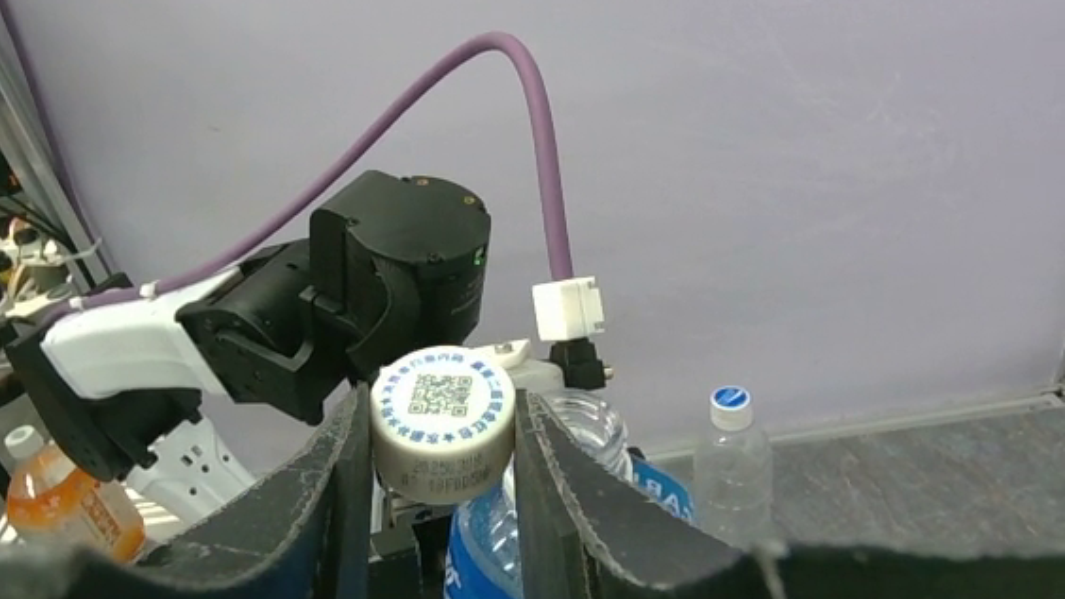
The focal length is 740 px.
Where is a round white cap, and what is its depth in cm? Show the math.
Location: (442, 401)
Opposite edges: (442, 346), (442, 503)
Span in the image = 503 - 346 = 157 px
Physical span ≈ 3.1 cm
Depth = focal length * physical span / span in the image = 740 * 3.1 / 157 = 14.6 cm
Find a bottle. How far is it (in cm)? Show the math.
Location: (731, 458)
Opposite edges: (693, 465), (771, 468)
Span in the image = sqrt((771 - 693)^2 + (468 - 465)^2) = 78 px
Physical span ≈ 6.1 cm
Depth = focal length * physical span / span in the image = 740 * 6.1 / 78 = 57.9 cm
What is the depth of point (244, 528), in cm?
8.2
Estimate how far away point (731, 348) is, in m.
0.82
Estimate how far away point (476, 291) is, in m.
0.29
